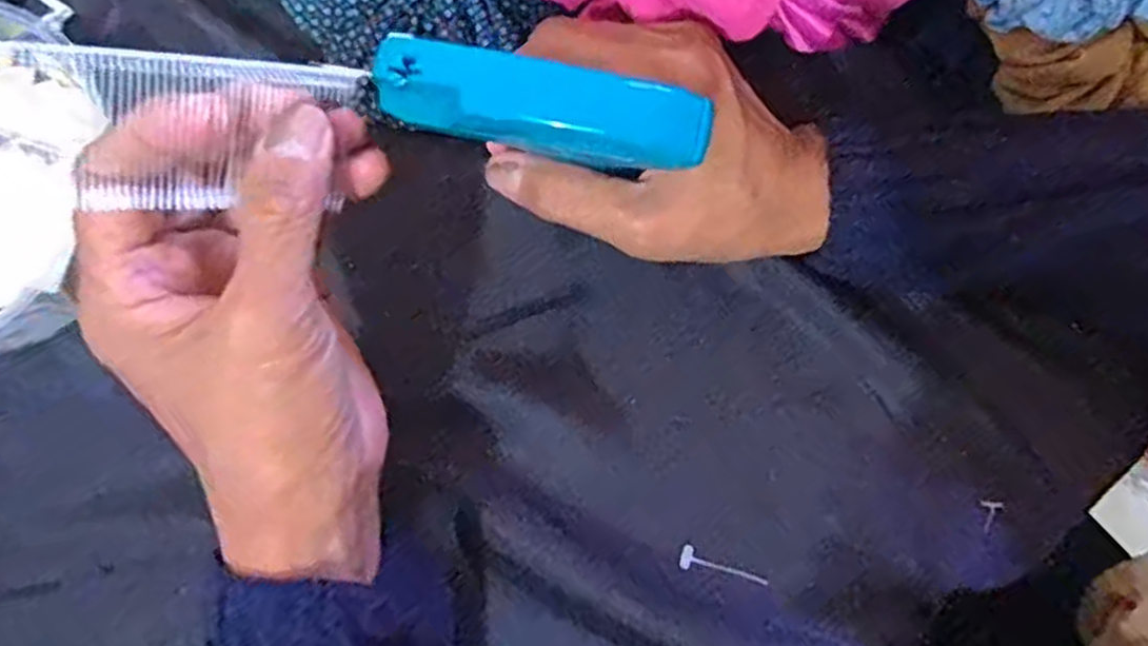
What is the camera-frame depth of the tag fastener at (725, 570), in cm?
30.2
